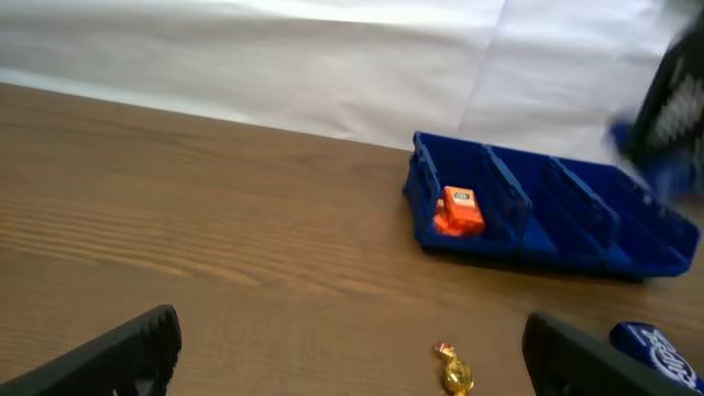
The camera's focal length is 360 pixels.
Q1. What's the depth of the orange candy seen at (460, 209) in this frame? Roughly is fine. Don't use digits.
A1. three hundred ninety-five millimetres

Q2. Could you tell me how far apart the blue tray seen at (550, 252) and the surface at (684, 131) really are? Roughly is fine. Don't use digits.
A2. one hundred ninety-six millimetres

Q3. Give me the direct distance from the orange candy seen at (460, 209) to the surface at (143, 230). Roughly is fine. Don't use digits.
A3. three hundred thirty-one millimetres

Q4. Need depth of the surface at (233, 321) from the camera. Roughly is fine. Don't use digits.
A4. two hundred eighty-two millimetres

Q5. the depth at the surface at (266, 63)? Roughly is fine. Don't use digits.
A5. five hundred fifty-nine millimetres

